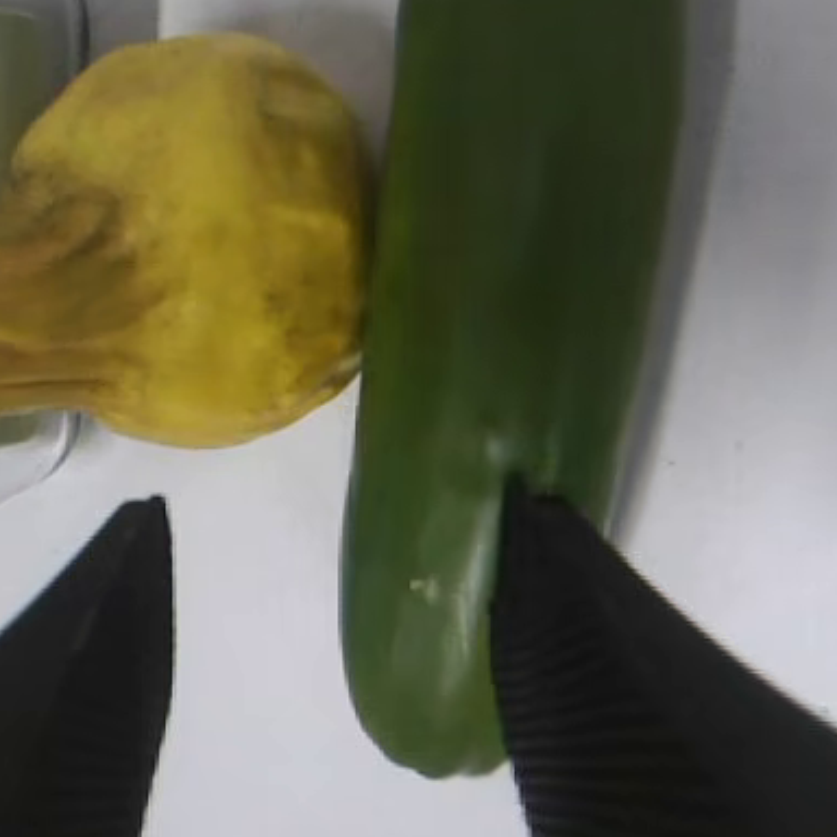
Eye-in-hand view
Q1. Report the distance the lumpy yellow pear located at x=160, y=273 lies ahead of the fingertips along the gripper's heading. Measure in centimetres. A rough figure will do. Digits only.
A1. 5

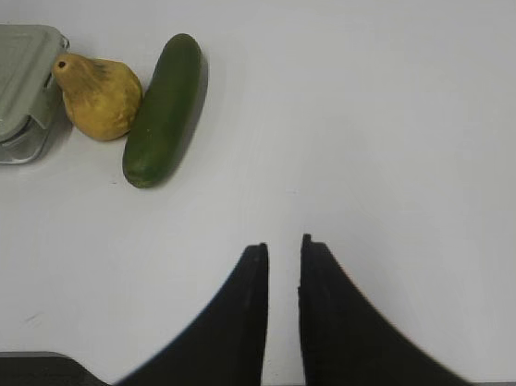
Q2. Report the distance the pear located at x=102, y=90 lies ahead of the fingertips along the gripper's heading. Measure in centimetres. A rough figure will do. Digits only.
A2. 28

